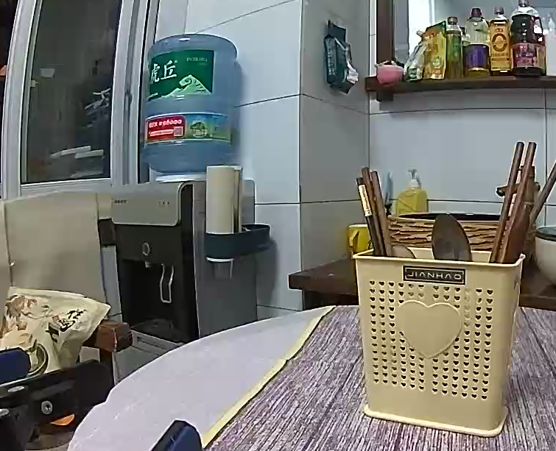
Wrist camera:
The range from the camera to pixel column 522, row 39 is 3.6ft.
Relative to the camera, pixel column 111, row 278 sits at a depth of 4.3ft.
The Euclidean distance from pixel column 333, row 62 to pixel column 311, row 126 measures 0.7ft.
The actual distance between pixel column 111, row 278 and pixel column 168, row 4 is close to 3.0ft.
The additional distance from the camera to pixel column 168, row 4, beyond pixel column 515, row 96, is 0.7ft.
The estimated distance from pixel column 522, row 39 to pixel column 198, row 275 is 3.6ft.
